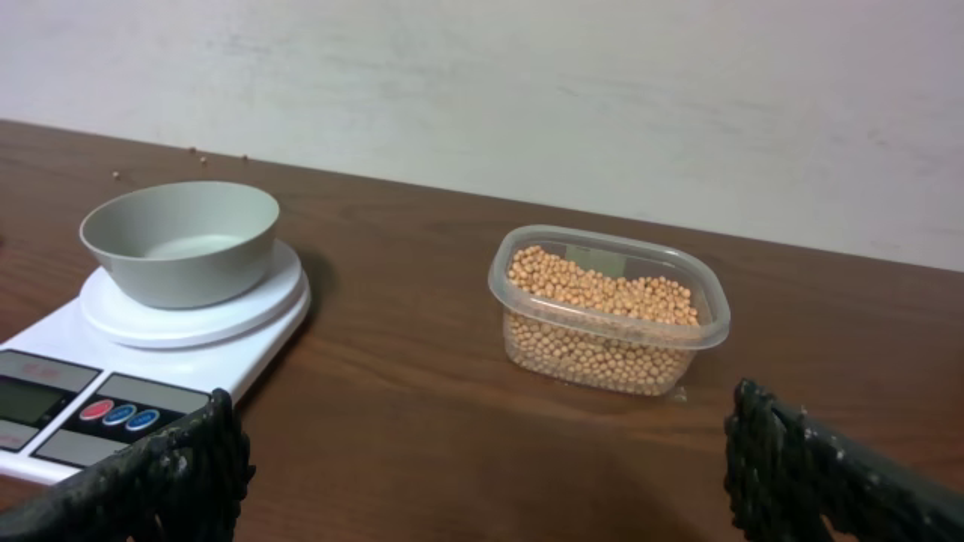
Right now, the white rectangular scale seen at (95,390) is 29.4 centimeters from the gripper tips.
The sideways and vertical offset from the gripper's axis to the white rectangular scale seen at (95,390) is 22.4 centimeters to the left and 11.1 centimeters down.
